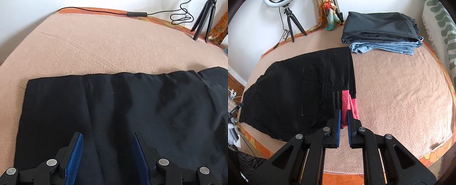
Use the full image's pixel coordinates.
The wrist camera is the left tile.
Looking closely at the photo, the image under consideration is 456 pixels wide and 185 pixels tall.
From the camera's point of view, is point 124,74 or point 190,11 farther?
point 190,11

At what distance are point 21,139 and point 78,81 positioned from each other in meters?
0.105

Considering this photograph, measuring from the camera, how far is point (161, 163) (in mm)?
68

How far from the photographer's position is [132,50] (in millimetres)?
270

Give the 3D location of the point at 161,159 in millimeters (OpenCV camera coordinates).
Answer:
(28, 39, 72)

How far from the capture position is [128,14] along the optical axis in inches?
16.38

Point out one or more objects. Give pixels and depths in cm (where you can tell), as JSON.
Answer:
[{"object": "small black tripod", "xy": [209, 7], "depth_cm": 31.9}, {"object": "black cable", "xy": [179, 14]}, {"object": "bed", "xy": [101, 50], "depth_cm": 25.3}]

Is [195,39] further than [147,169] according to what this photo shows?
Yes

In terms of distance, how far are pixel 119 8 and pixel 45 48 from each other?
1.151 feet

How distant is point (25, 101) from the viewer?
15.3 cm

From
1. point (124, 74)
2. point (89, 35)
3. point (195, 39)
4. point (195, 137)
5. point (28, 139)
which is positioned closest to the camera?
point (28, 139)

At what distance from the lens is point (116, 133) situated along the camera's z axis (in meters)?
0.144

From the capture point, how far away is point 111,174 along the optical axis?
115 millimetres

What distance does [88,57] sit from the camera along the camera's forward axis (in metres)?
0.236

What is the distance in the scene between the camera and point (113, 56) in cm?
24.5

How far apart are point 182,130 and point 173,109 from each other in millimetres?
31

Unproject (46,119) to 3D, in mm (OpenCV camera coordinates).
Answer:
(-75, 30, 142)

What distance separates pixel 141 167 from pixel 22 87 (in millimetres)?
187
